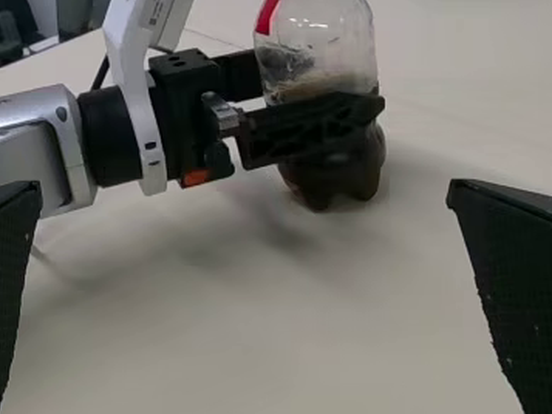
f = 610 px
The surface at 365,275 sits 302 millimeters from the camera.
The z-distance from the camera to the surface at 8,329 is 84 millimeters.
From where the picture was taken, the surface at 531,397 is about 91 millimeters away.
By my estimate, the surface at 110,275 is 325 millimeters from the camera.
With the surface at 458,190 set to zero depth, the surface at 404,235 sits at 212 millimeters.
The surface at 59,292 is at a depth of 319 millimeters.
